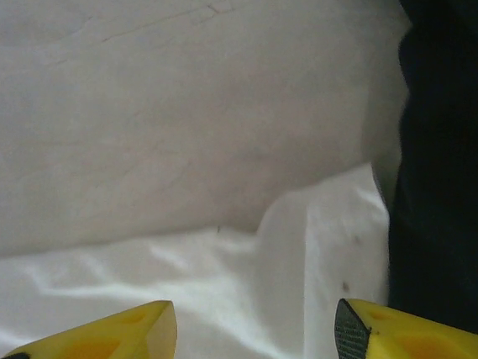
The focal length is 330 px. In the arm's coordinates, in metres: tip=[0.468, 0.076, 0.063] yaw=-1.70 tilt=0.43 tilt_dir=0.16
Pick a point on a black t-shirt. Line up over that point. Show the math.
Black t-shirt: pixel (457, 158)
Where the gripper would land: (269, 271)
Offset right in the picture ≈ 0.058 m
Offset up in the picture ≈ 0.044 m
Picture right, in the arm's axes = (cos(yaw), sin(yaw)) = (cos(-1.70), sin(-1.70)) = (-0.129, -0.992)
Picture up, in the arm's axes = (-sin(yaw), cos(yaw)) = (0.992, -0.129)
Move = offset right · picture right + offset up · picture up = 0.058 · (-0.129, -0.992) + 0.044 · (0.992, -0.129) = (0.036, -0.063) m
Target = tip + move = (0.468, 0.076) + (0.036, -0.063) = (0.504, 0.013) m
Distance to move = √(0.036² + (-0.063)²) = 0.073 m
Already lined up (within 0.02 m)? 0.073 ≥ 0.02, so no
